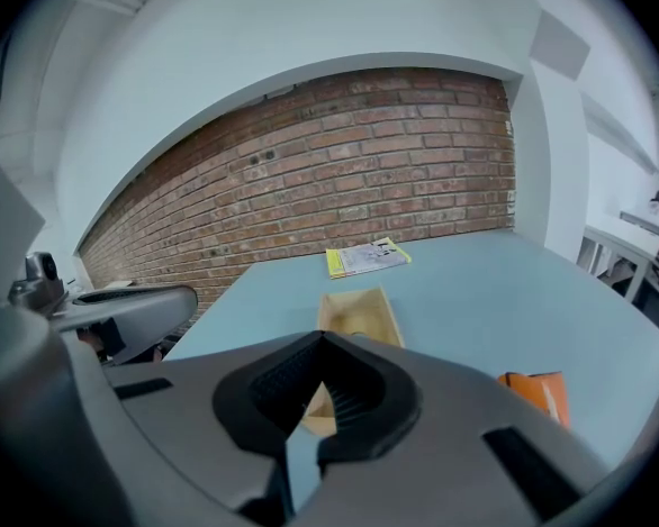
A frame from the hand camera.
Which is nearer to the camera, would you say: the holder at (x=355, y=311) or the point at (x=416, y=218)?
holder at (x=355, y=311)

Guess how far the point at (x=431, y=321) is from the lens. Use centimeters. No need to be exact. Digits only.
30

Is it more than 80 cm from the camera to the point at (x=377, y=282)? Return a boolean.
false

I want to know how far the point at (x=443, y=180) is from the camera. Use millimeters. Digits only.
546

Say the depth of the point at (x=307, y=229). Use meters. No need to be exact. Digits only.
0.69

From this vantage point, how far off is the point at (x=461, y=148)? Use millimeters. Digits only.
479

